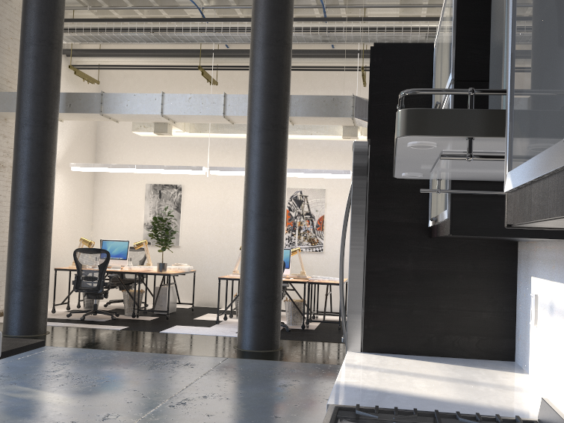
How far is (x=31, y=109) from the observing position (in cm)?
858

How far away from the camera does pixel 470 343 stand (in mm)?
2669

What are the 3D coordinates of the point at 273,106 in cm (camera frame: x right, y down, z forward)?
(-10, -128, 809)

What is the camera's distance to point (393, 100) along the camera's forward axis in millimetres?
2768

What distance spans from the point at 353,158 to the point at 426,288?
617mm

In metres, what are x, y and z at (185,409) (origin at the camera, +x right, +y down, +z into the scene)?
(-0.75, 1.53, 5.16)

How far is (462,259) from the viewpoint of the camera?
2691 mm

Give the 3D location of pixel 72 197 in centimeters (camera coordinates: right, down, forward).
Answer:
(-386, -25, 1235)

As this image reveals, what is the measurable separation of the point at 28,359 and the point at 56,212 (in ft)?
17.2

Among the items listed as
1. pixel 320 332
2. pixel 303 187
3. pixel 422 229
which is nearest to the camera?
pixel 422 229

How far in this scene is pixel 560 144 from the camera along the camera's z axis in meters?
0.62

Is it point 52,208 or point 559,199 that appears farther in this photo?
point 52,208

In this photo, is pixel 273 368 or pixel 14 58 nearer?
pixel 273 368

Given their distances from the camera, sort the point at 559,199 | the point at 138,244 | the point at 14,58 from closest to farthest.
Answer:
the point at 559,199 → the point at 14,58 → the point at 138,244

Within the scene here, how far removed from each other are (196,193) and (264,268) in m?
5.19

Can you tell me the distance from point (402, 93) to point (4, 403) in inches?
195

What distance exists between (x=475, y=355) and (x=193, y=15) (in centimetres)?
1014

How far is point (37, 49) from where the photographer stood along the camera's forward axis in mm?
8621

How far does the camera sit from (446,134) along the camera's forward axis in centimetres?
110

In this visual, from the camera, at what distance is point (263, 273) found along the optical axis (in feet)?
26.2

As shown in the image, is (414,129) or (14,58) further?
(14,58)

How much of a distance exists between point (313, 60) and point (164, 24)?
258 cm

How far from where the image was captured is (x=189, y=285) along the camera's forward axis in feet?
42.0
